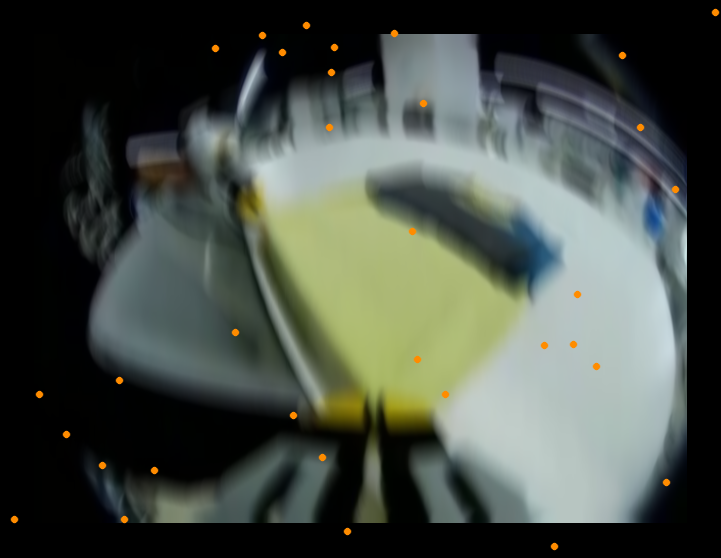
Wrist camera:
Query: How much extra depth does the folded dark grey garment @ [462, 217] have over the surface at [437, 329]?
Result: ~0.108 m.
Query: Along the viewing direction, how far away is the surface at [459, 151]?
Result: ~0.586 m.
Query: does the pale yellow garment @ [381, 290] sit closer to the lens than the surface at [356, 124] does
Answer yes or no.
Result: Yes.
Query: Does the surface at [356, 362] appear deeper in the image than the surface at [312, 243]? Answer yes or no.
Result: No.
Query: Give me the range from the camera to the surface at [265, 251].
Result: ~0.284 m.
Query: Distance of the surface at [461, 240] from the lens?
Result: ~0.231 m.
